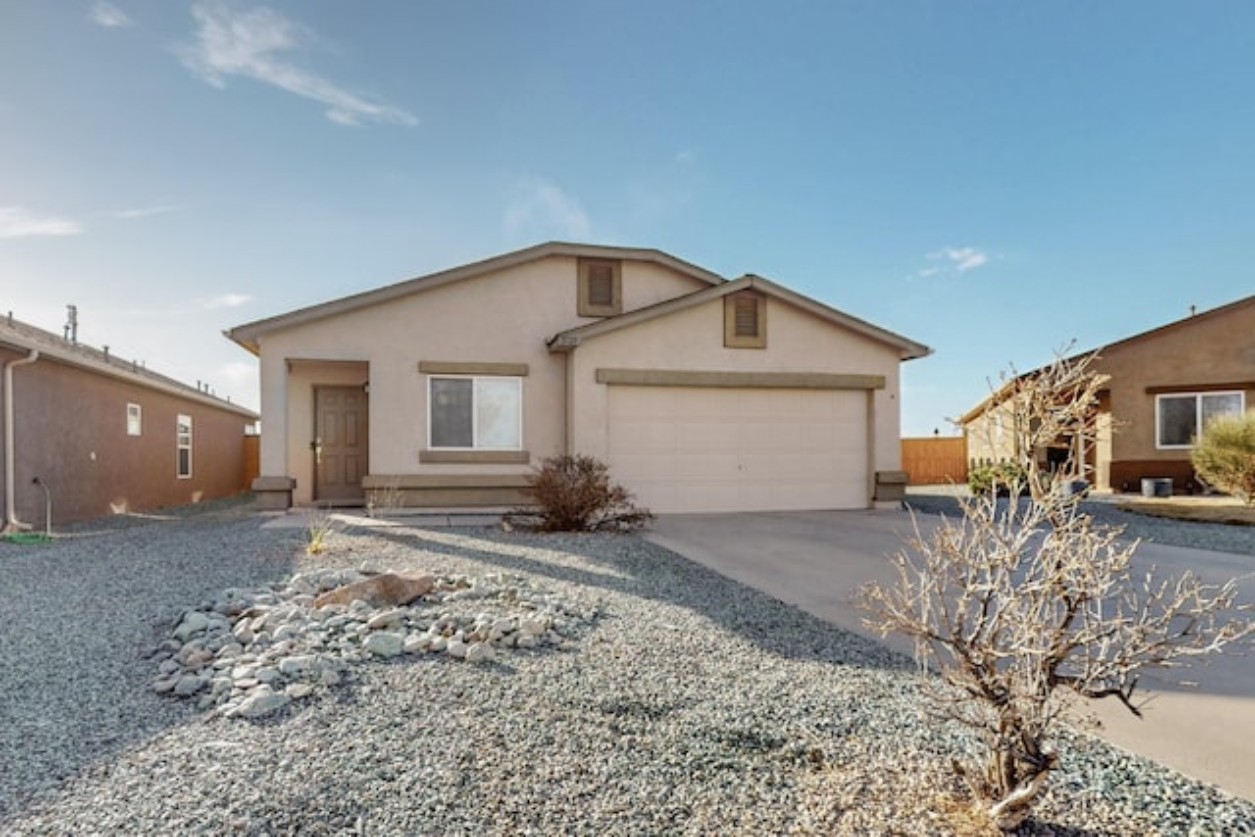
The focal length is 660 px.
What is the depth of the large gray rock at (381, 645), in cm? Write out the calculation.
Opposite edges: (363, 643), (404, 644)
True size ≈ 25.5 cm
Apparent size = √((404 - 363)² + (644 - 643)²) = 41 px
Depth = focal length × true size / apparent size = 660 × 25.5 / 41 = 410.5 cm
